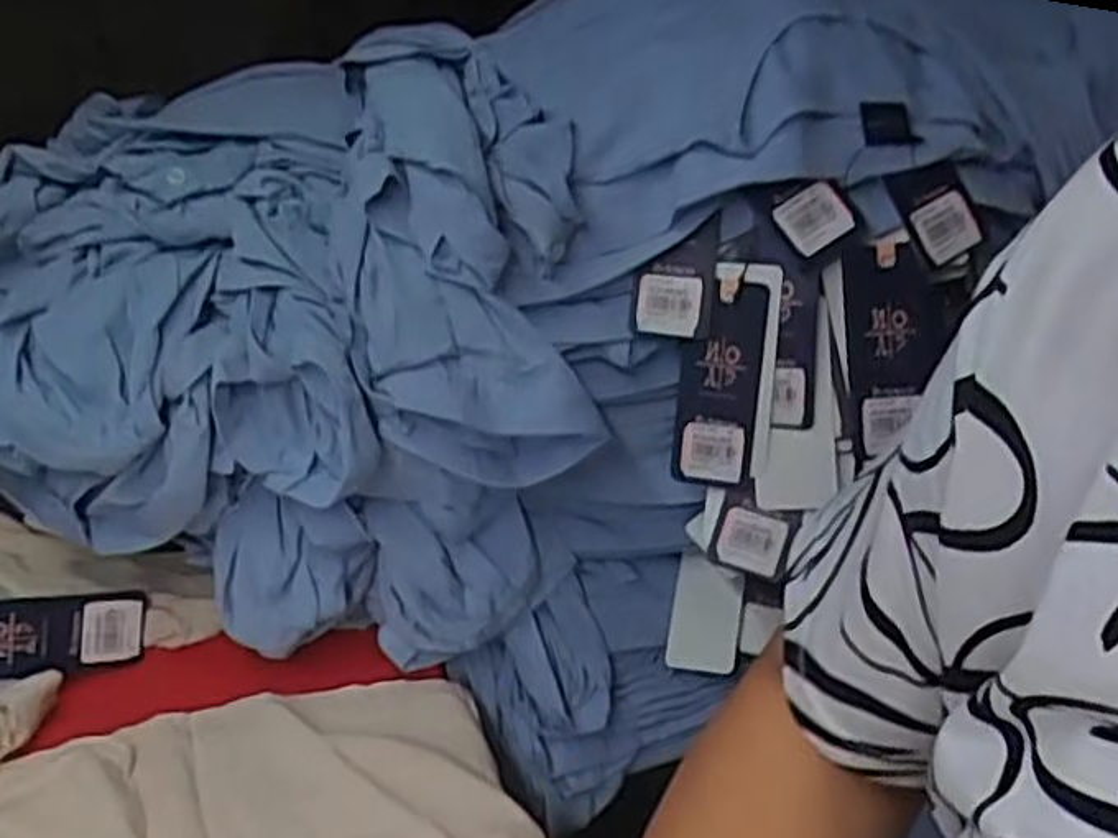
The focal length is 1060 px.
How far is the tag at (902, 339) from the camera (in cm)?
58.7
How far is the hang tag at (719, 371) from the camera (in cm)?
59.6
